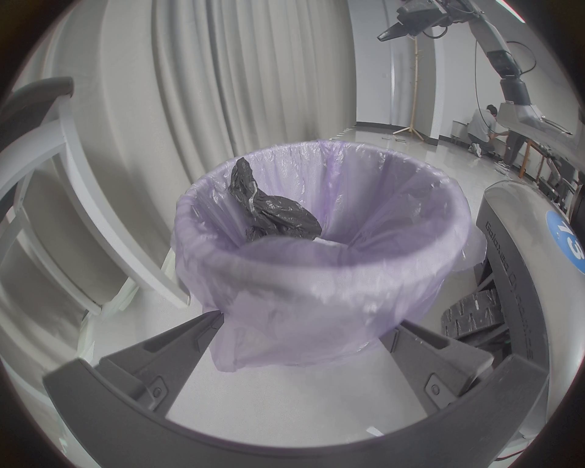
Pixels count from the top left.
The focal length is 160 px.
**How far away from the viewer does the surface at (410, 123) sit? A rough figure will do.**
1588 millimetres

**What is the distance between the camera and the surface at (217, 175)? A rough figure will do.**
149 millimetres

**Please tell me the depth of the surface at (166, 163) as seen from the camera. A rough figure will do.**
290 millimetres

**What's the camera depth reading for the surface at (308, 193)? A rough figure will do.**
229 millimetres

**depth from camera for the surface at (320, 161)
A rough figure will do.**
210 millimetres

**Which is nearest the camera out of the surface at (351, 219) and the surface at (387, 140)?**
The surface at (351, 219)

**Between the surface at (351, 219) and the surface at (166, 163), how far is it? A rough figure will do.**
412 millimetres

